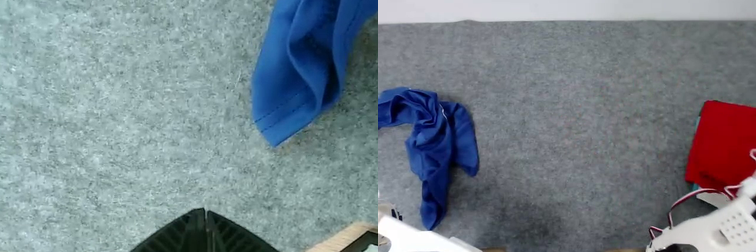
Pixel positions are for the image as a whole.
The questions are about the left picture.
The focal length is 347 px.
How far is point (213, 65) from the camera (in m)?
0.179
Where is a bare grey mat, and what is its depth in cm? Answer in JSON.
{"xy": [97, 89], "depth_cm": 18.7}
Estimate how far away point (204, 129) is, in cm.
19.0
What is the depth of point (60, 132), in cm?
19.7
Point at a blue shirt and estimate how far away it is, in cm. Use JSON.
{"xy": [312, 51], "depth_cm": 15.4}
